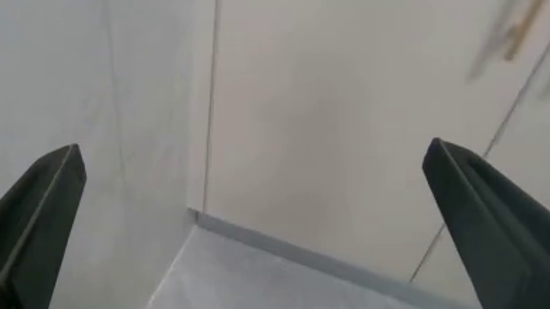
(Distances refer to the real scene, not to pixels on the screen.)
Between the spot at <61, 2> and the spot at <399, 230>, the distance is 58.5 cm.
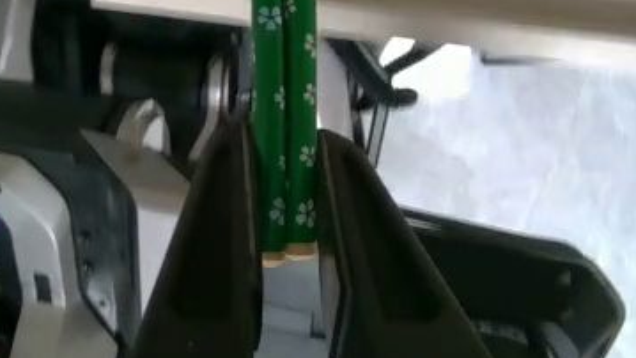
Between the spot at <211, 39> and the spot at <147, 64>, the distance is 8.6 cm.
